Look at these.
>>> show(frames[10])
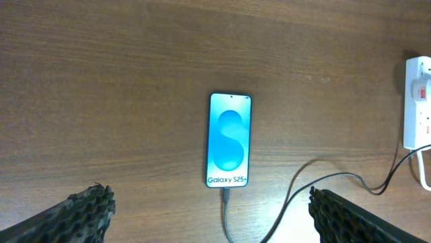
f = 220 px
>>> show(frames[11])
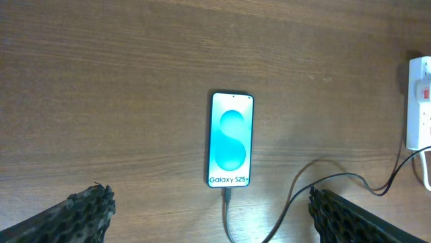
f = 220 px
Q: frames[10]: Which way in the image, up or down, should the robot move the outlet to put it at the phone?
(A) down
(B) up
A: (A) down
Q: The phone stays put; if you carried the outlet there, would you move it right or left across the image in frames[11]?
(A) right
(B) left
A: (B) left
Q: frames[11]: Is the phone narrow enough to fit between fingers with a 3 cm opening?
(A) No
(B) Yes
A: (A) No
